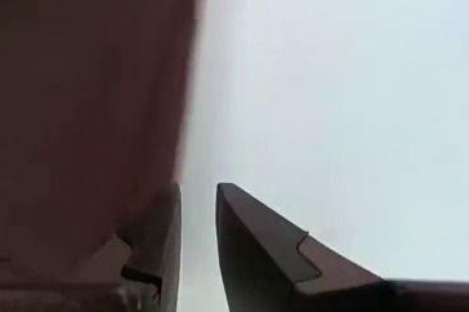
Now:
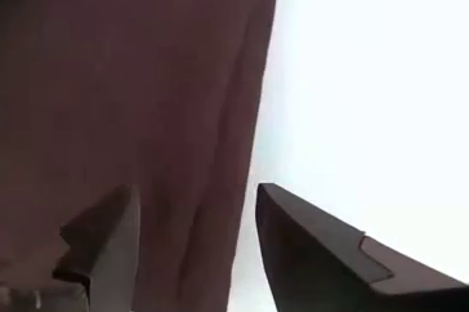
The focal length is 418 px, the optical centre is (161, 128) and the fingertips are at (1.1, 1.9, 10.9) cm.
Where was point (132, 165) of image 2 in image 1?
[77, 160]
